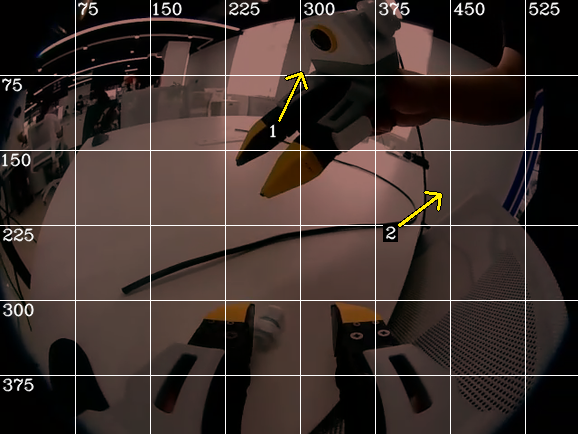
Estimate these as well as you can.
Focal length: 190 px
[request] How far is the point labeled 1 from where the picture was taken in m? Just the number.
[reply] 2.678
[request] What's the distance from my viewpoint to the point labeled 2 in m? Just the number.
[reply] 1.923
